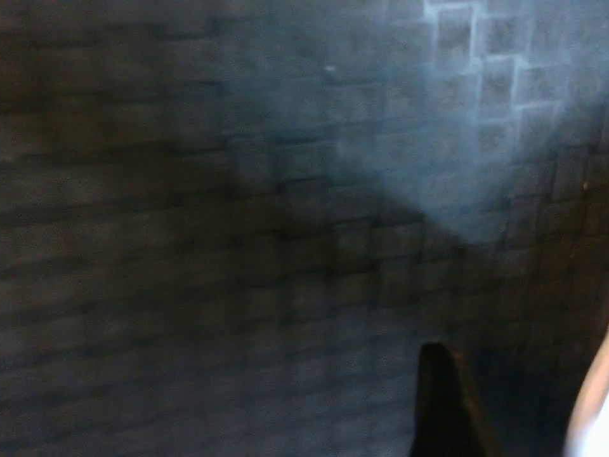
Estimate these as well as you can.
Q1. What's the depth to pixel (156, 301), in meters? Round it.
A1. 0.12 meters

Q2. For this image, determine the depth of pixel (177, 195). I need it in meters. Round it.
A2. 0.11 meters

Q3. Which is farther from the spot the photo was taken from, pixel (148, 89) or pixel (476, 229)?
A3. Pixel (476, 229)

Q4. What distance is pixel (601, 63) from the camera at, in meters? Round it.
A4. 0.12 meters

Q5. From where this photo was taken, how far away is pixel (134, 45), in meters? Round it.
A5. 0.10 meters

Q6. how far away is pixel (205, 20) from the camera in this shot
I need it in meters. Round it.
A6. 0.10 meters

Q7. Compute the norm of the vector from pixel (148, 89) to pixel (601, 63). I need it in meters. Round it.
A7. 0.09 meters

